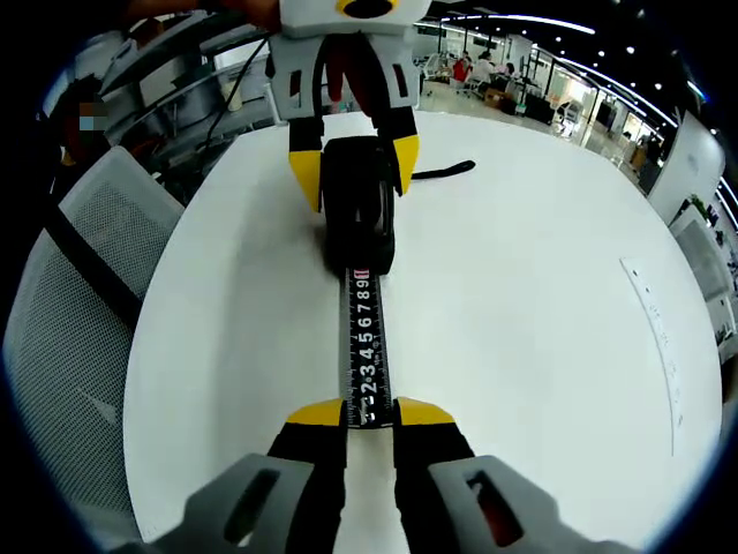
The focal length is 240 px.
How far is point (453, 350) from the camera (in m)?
0.15
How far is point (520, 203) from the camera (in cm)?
24.0
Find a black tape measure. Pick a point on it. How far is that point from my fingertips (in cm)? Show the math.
Where the fingertips would meet: at (380, 397), depth ~ 12.5 cm
Black tape measure: at (367, 377), depth ~ 12.3 cm
Forward = object depth - fingertip depth = 12.3 - 12.5 = -0.2 cm
Right of the fingertips ~ -0.7 cm
Down from the fingertips ~ -1.3 cm
Total distance = sqrt(forward**2 + right**2 + down**2) = sqrt((-0.2)**2 + (-0.7)**2 + (-1.3)**2) = 1.5 cm
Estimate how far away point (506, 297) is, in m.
0.17
